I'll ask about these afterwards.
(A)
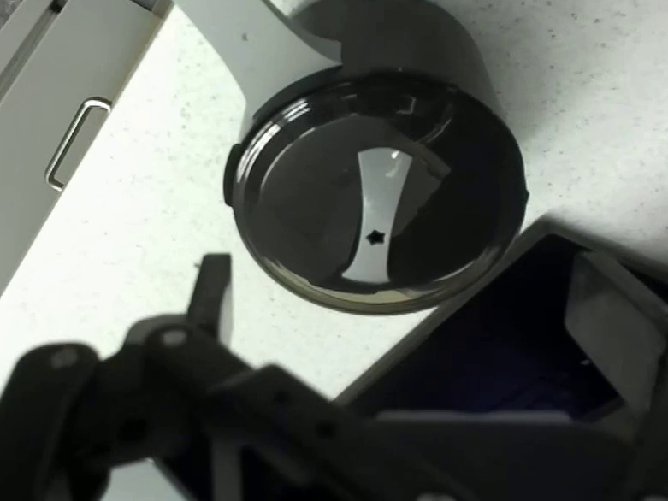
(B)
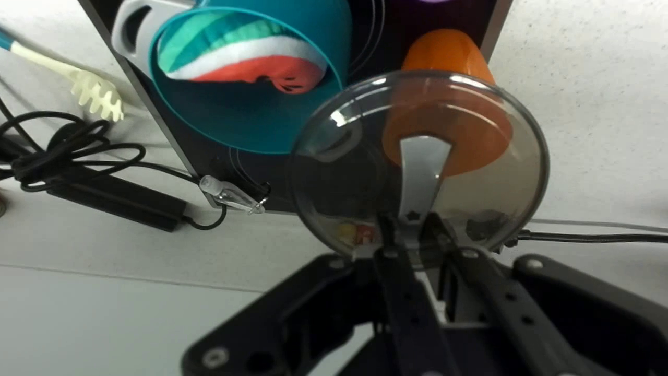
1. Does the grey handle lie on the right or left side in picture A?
Left
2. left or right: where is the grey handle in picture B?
Left
